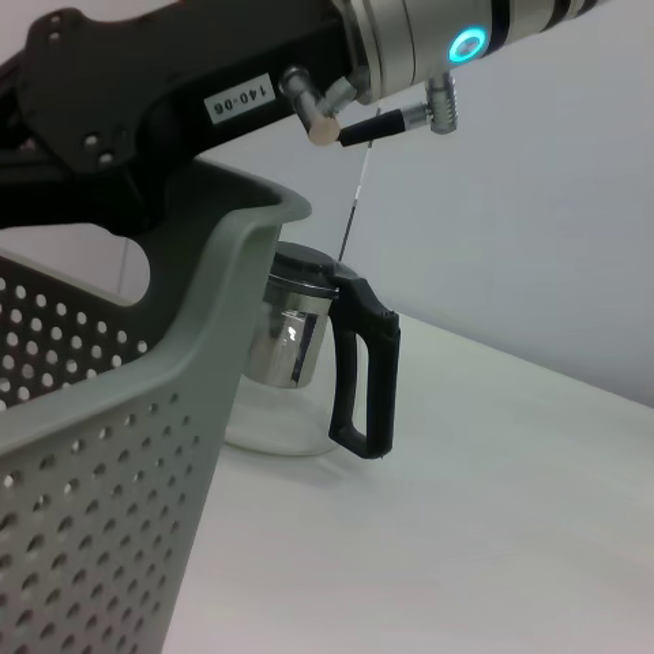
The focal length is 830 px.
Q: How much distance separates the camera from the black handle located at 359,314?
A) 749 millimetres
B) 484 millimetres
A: B)
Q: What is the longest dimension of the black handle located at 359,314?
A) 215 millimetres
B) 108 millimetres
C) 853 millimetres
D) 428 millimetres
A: B)
